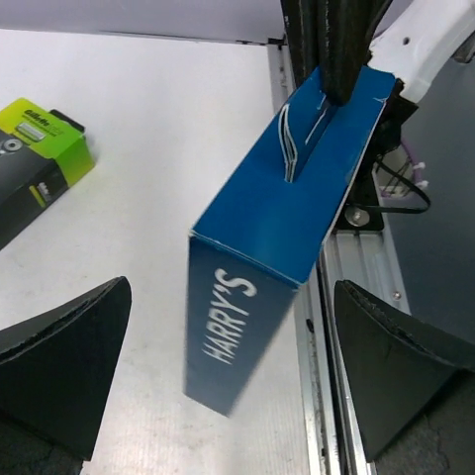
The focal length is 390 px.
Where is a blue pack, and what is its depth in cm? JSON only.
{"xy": [255, 241], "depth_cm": 10.5}
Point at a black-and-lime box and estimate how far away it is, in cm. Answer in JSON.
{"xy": [5, 172], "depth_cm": 39.4}
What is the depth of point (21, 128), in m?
0.423
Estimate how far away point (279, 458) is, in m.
0.347
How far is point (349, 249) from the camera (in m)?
0.460
